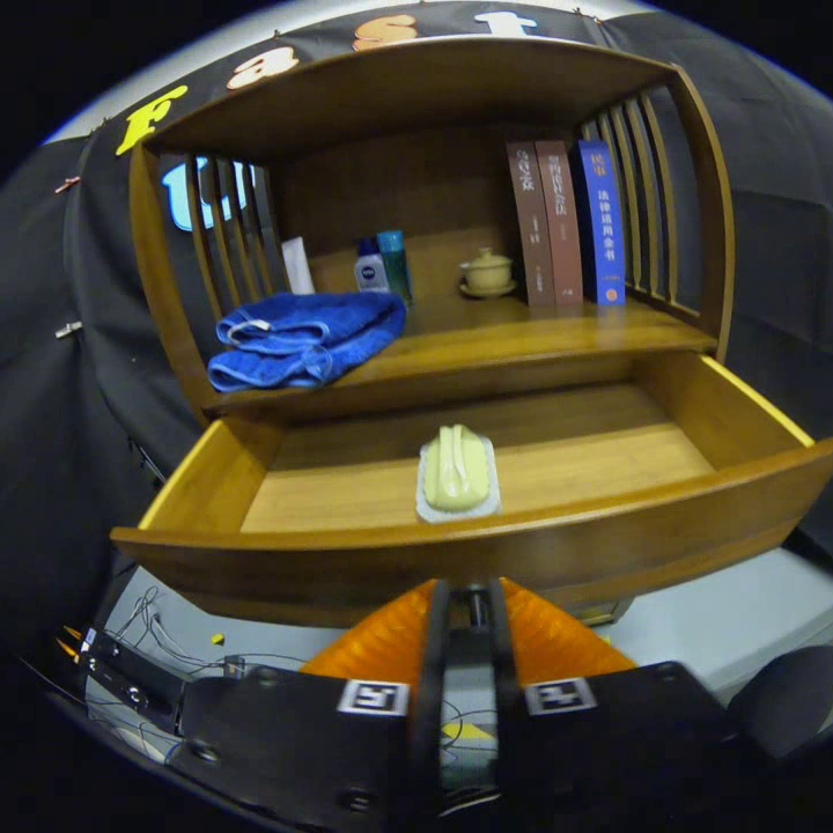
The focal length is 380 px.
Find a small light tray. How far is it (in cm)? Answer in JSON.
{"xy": [429, 505], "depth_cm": 30.6}
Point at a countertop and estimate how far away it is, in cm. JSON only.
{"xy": [554, 330], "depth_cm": 36.8}
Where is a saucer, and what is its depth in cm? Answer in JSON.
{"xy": [487, 293], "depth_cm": 50.8}
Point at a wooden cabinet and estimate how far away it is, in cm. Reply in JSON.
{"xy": [439, 231], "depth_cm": 53.3}
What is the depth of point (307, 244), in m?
0.525
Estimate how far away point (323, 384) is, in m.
0.318
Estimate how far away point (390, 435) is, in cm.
44.4
